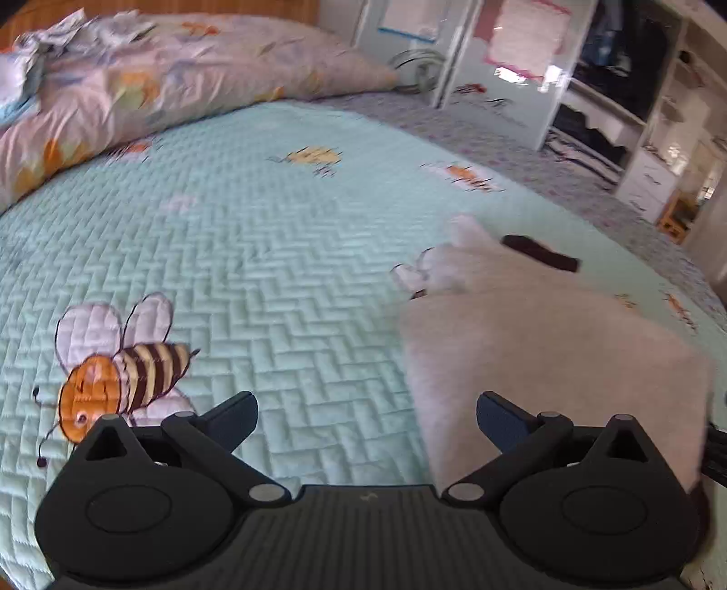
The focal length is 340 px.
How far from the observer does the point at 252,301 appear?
28.2 cm

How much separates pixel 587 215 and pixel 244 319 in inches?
38.33

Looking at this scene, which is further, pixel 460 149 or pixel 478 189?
pixel 460 149

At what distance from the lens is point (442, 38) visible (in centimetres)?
171.3

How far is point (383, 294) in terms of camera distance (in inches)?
13.08

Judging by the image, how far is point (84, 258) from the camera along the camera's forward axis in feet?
0.826

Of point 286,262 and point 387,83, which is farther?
point 387,83

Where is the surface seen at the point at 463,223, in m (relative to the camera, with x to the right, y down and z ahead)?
(0.144, -0.135, 0.487)

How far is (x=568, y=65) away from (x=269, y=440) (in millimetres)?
2515

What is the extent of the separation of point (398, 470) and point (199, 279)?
231 mm

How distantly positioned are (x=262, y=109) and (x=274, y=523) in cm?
85.5

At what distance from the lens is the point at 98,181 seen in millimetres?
350

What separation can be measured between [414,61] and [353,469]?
2.553 meters

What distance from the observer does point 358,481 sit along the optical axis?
7.74 inches

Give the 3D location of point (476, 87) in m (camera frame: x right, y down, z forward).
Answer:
(0.734, -1.528, 1.847)

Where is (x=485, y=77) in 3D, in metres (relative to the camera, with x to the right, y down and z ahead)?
(0.786, -1.582, 1.780)

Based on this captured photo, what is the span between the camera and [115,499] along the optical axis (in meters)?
0.046

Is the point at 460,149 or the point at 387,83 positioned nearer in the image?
the point at 460,149

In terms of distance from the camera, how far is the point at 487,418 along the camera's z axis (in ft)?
0.404

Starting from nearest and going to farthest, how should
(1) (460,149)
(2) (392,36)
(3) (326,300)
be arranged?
(3) (326,300) → (1) (460,149) → (2) (392,36)

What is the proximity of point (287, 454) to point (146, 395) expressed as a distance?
0.105 meters

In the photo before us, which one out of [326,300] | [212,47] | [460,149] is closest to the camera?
[326,300]

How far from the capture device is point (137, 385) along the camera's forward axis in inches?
7.60
